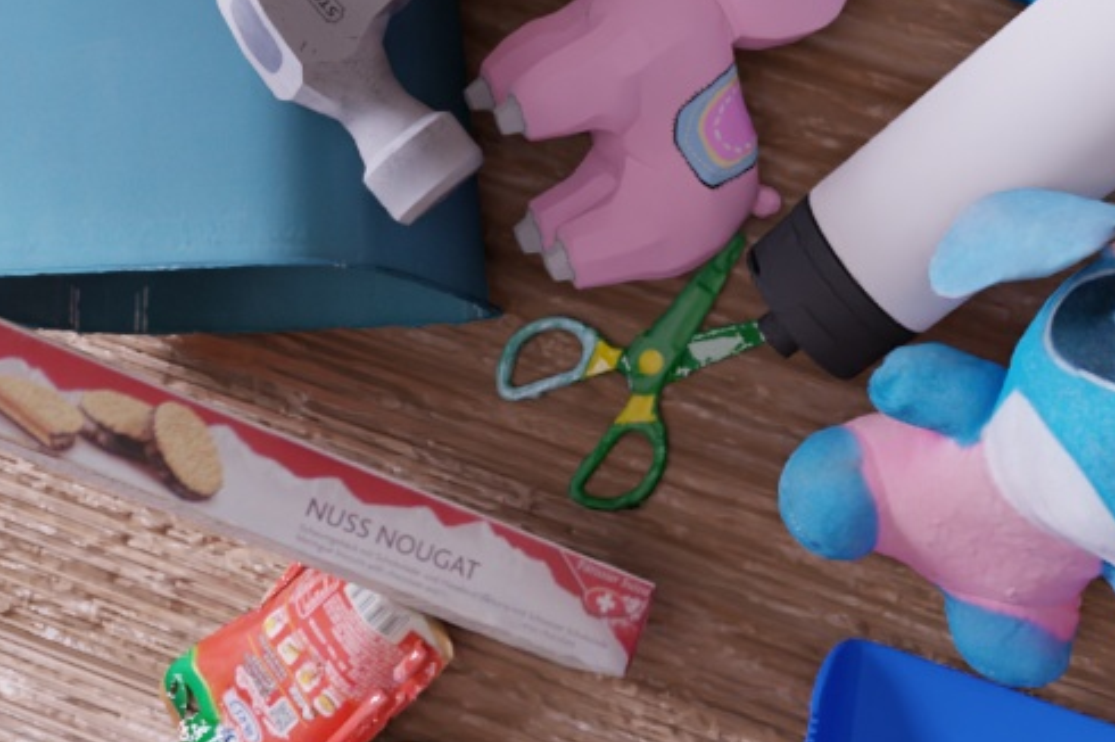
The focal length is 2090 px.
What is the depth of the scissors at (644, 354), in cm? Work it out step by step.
Edge pixels: (500, 353), (747, 249)
Physical span across the line of sight: about 10.5 cm
Span in pixels = sqrt((747 - 500)^2 + (353 - 249)^2) = 268 px
Depth = focal length * physical span / span in pixels = 2090 * 10.5 / 268 = 81.9 cm
